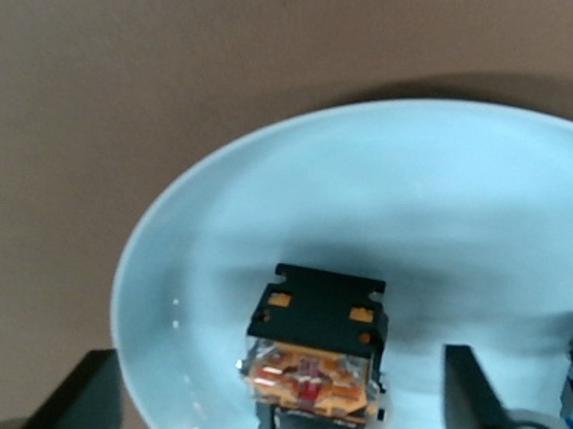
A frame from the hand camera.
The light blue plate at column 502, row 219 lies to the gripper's right.
